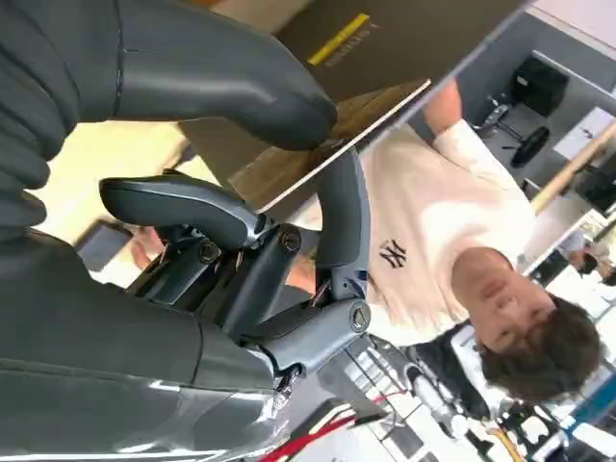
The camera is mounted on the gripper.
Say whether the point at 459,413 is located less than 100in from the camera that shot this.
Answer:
Yes
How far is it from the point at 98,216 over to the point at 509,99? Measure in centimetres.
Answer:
307.9cm
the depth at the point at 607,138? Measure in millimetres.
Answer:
2508mm
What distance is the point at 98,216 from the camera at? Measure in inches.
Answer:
20.0in
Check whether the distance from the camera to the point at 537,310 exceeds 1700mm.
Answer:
No
